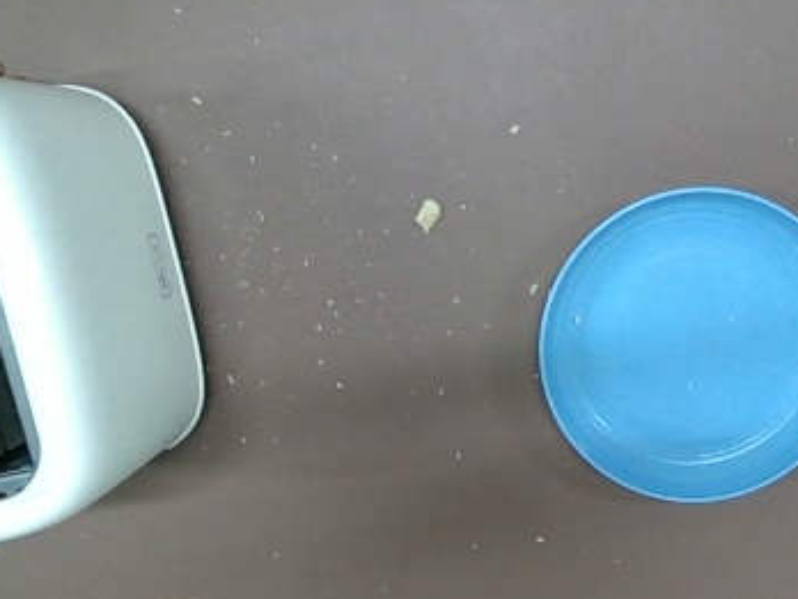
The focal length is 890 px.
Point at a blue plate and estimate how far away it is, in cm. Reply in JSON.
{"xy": [700, 313], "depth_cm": 56.3}
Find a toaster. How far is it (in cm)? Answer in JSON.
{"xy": [3, 193], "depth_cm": 39.3}
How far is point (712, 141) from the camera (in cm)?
55.4
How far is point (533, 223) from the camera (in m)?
0.559
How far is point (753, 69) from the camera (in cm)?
54.8
